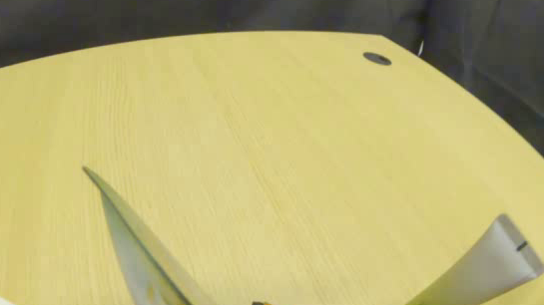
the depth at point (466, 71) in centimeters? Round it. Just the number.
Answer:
56
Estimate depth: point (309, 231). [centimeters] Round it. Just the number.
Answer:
25
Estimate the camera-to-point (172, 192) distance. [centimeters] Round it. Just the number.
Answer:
26
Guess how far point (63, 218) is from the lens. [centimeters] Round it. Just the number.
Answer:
22
